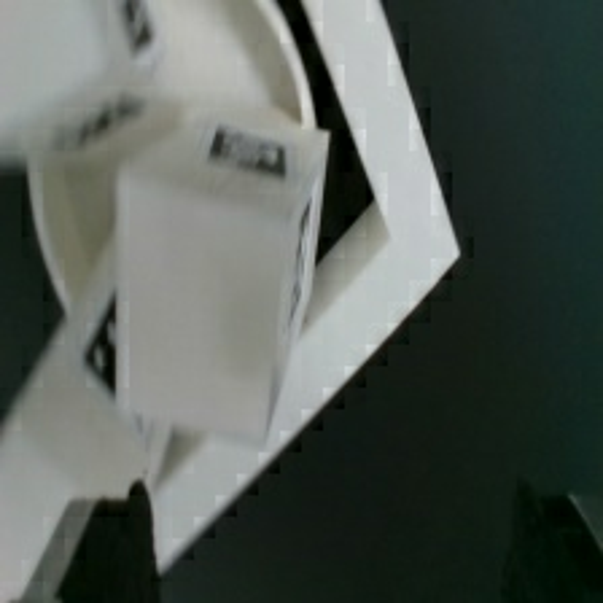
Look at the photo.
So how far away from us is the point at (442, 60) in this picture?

roughly 17.3 centimeters

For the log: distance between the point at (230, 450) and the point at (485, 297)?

roughly 12.3 centimeters

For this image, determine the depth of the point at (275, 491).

roughly 21.5 centimeters

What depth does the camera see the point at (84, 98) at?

roughly 9.1 centimeters

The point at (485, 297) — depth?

roughly 19.9 centimeters

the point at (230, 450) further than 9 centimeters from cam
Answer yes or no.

yes

